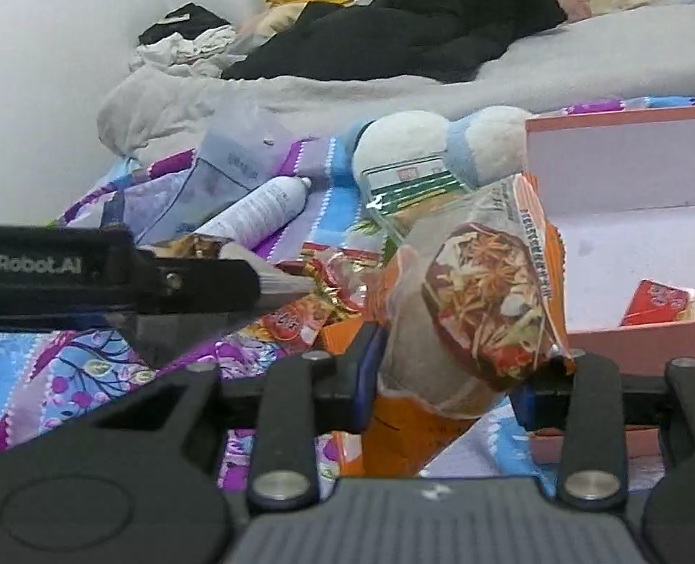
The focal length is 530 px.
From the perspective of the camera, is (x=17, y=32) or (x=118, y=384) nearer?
(x=118, y=384)

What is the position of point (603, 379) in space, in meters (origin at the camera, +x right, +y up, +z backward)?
(0.043, -0.018, -0.083)

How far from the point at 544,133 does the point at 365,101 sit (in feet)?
1.29

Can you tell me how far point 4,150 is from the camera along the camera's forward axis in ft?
4.12

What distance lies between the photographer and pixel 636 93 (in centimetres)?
62.9

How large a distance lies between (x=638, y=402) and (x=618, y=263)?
423 mm

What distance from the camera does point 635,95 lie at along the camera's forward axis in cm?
63.0

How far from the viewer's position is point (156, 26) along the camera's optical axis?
6.108ft

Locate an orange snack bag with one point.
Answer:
[481,293]

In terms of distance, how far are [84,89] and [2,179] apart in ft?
1.66

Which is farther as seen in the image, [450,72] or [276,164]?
[450,72]

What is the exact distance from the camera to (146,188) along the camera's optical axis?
0.72 meters

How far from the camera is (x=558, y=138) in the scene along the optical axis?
0.48m

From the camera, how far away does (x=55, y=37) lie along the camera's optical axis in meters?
1.42

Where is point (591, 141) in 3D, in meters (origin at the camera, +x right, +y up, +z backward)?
(0.241, 0.137, -0.473)

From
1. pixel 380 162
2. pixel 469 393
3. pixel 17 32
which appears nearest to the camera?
pixel 469 393

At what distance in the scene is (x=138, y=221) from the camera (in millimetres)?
685

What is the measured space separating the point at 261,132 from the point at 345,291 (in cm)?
28.6
